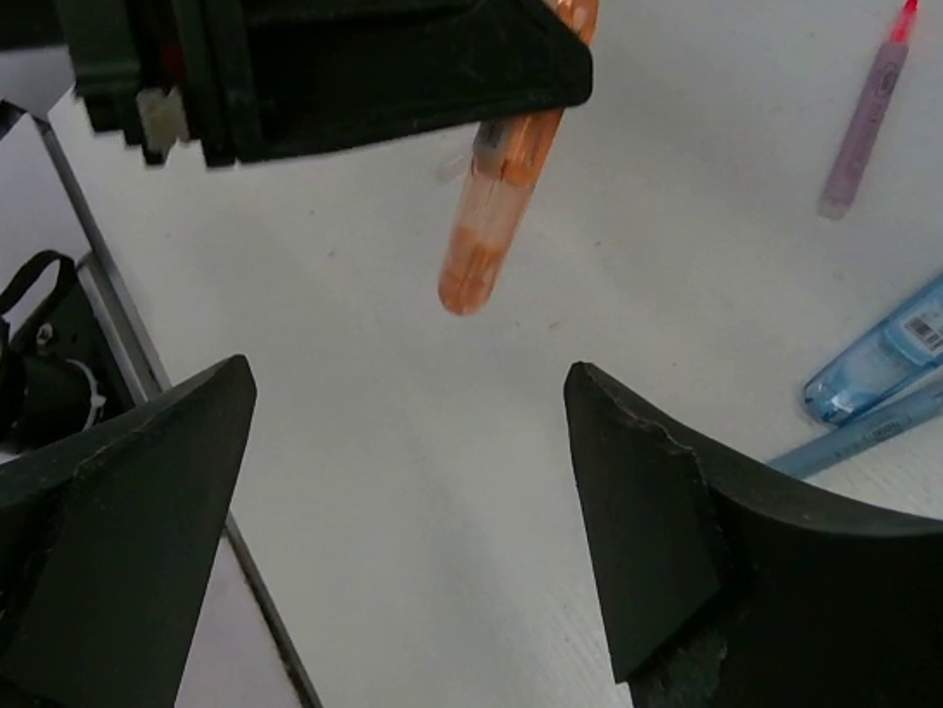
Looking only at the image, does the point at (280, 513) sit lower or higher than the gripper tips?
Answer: Lower
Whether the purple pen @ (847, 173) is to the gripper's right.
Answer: Yes
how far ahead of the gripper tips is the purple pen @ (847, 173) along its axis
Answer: About 6 inches
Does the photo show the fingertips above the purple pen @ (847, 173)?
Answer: No
